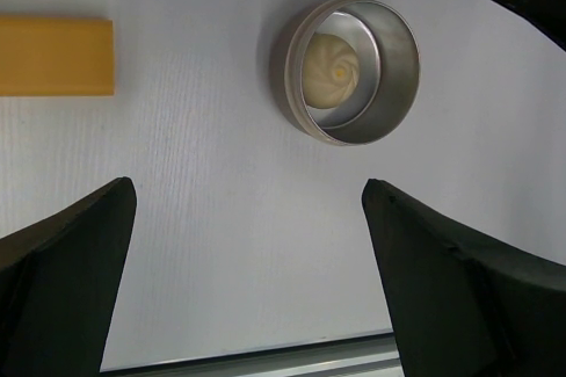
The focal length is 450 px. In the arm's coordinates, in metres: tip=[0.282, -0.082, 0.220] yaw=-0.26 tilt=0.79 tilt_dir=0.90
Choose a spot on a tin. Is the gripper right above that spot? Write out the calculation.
Tin: at (396, 80)
Going straight down, the gripper lands at: (150, 114)
Error right in the picture ≈ 0.202 m
Error up in the picture ≈ 0.026 m
Picture right, in the arm's axes = (cos(yaw), sin(yaw)) = (cos(-0.26), sin(-0.26)) = (0.966, -0.257)
Picture up, in the arm's axes = (-sin(yaw), cos(yaw)) = (0.257, 0.966)
Move = error right · picture right + error up · picture up = 0.202 · (0.966, -0.257) + 0.026 · (0.257, 0.966) = (0.202, -0.027) m
Target = tip + move = (0.282, -0.082) + (0.202, -0.027) = (0.484, -0.109) m
Distance to move = √(0.202² + (-0.027)²) = 0.204 m
Lined up (within 0.02 m)? 0.204 ≥ 0.02, so no
